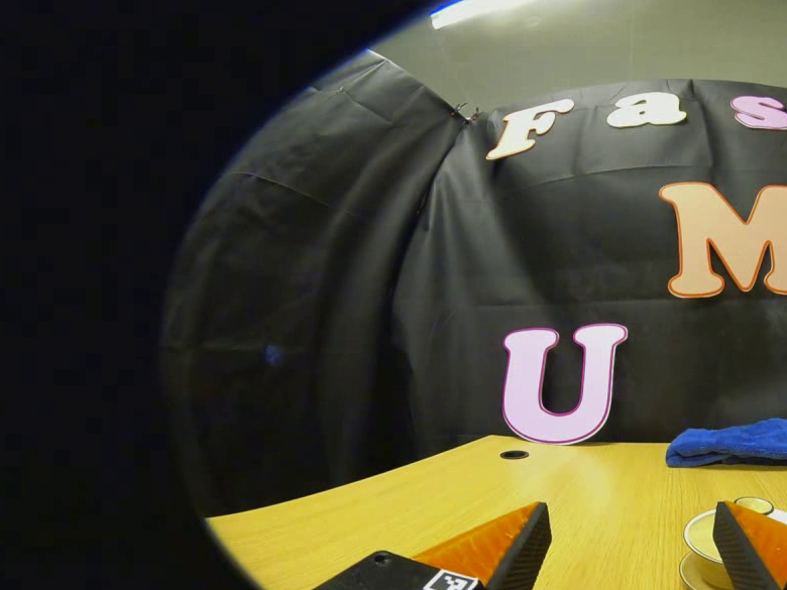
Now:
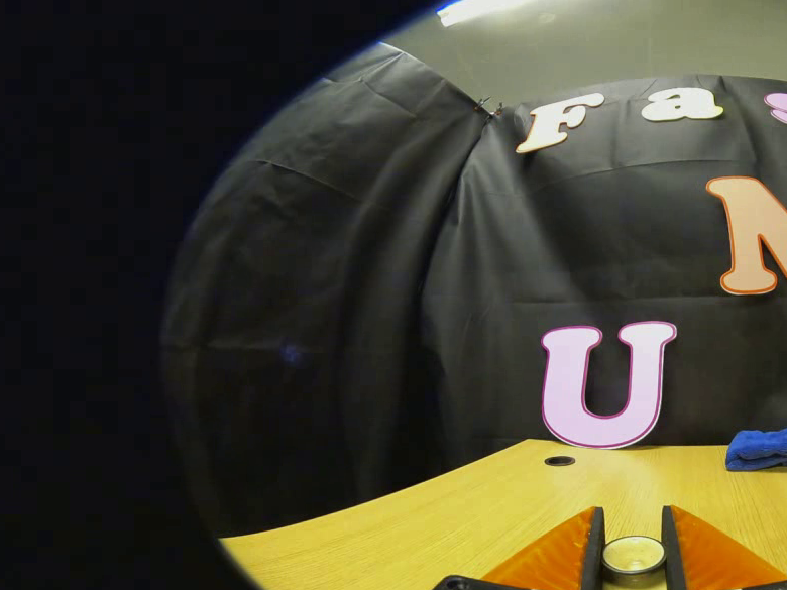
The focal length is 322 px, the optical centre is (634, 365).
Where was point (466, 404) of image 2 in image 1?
[433, 402]
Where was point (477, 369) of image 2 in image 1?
[443, 369]
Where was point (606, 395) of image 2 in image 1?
[562, 394]
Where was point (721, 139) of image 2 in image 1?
[681, 145]
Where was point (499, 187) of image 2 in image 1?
[469, 193]
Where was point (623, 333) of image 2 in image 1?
[577, 335]
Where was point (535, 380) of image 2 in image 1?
[496, 379]
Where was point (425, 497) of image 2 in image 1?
[388, 484]
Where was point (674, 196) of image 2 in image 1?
[630, 202]
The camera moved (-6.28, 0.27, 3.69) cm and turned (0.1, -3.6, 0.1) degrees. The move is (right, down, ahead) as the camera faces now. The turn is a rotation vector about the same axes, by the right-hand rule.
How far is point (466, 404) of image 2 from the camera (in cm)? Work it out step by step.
Match in image 1: (433, 402)
Lens distortion: too large to triangulate
Estimated depth ≈ 71.0 cm
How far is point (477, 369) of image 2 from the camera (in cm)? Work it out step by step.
Match in image 1: (443, 369)
Lens distortion: too large to triangulate
Estimated depth ≈ 73.5 cm
